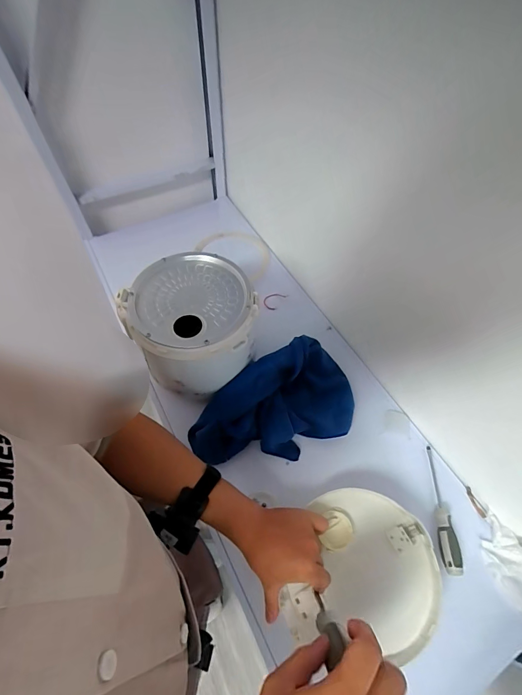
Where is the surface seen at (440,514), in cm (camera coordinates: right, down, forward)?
(28.1, 26.1, 52.6)

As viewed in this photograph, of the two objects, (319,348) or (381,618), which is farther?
(319,348)

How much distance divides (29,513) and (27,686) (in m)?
0.084

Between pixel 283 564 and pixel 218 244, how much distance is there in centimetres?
69.7

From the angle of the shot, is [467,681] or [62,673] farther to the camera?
[467,681]

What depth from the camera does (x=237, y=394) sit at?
0.568 meters

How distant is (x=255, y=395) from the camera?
22.83 inches

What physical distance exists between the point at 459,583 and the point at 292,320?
52.6cm

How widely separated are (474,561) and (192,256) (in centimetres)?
64.6

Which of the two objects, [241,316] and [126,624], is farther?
[241,316]

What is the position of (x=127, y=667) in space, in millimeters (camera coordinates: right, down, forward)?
(-97, 232, 244)

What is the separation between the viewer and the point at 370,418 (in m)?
0.628

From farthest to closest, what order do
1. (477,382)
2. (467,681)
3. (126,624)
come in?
(477,382)
(467,681)
(126,624)

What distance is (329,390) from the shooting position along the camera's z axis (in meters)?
0.614

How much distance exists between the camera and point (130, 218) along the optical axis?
0.975m

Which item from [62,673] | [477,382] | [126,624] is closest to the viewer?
[62,673]

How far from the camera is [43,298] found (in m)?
1.020

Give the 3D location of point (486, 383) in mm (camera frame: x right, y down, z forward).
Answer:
(377, 61, 561)

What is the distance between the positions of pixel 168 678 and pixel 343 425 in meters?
0.399

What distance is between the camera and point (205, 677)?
1110mm

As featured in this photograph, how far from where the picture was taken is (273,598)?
1.426 feet

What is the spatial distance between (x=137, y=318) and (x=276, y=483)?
0.349 metres

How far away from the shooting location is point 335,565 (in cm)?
47.8
